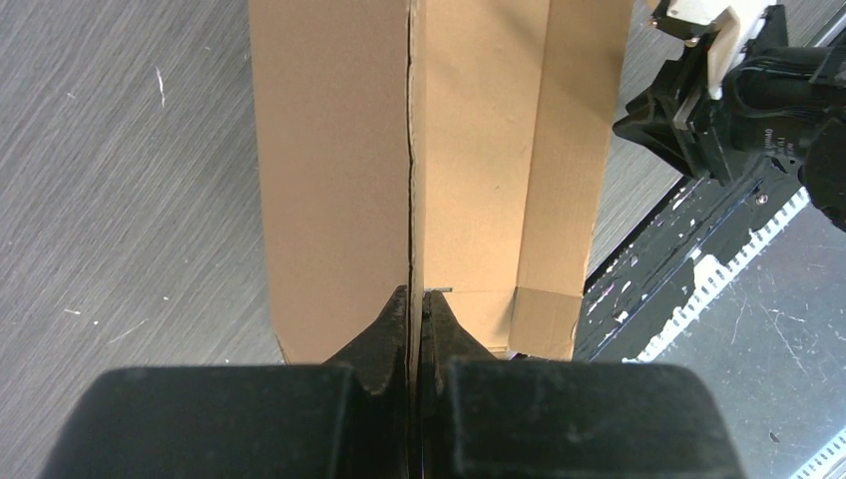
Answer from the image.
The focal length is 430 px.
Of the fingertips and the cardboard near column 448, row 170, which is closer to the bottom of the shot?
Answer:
the fingertips
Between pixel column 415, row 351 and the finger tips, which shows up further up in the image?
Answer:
the finger tips
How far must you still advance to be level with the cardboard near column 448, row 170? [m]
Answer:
0.188 meters
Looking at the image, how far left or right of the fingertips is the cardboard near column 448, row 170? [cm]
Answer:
2.3 centimeters right
